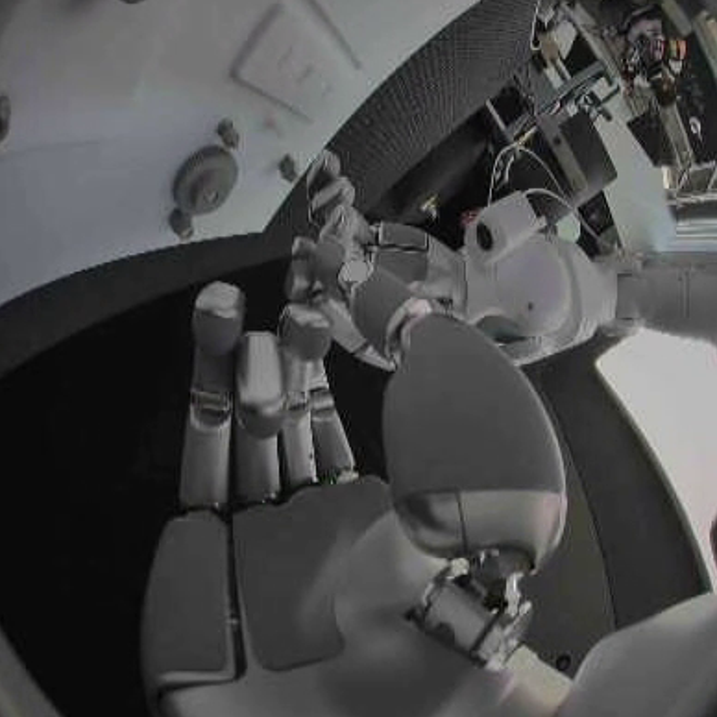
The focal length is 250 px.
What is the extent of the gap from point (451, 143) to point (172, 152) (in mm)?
1404

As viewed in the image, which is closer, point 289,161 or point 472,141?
point 289,161

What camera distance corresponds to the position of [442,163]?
115.3 centimetres

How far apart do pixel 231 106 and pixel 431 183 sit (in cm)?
133.9

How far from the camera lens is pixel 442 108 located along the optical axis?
14.43 inches

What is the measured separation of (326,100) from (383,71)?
0.244 feet

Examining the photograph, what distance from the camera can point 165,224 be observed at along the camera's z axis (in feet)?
0.59

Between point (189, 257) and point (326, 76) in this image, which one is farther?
point (189, 257)

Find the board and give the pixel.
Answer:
[106, 98]

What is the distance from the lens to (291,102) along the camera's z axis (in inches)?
6.45

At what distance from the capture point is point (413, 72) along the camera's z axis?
0.23m

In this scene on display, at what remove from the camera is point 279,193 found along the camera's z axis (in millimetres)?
295

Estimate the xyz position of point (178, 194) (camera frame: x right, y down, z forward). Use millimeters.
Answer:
(-148, -104, 156)

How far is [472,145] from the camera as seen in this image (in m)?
1.07

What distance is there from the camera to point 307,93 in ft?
0.55

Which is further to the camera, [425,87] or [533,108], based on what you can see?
[533,108]

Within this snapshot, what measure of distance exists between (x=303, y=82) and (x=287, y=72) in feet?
0.07

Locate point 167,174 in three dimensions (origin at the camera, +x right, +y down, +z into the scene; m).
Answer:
(-0.150, -0.112, 0.140)
